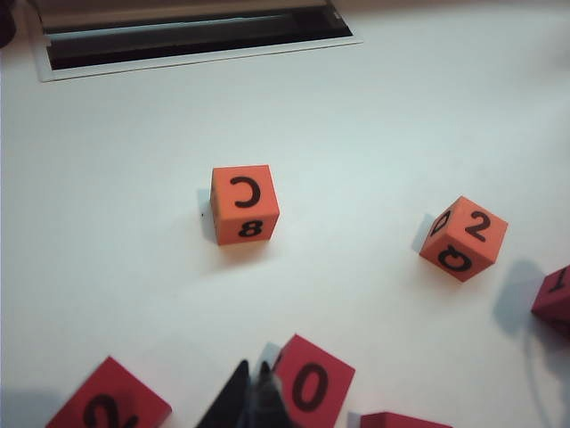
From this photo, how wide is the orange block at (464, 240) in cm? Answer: Just about 6.7 cm.
